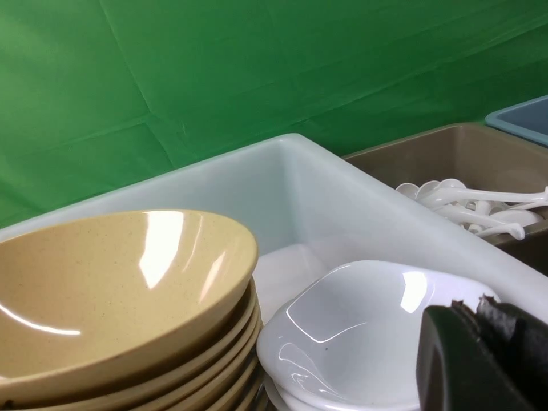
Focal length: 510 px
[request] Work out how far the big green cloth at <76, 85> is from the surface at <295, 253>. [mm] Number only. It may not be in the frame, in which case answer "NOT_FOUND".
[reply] 336
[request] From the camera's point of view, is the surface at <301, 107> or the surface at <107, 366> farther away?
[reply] surface at <301, 107>
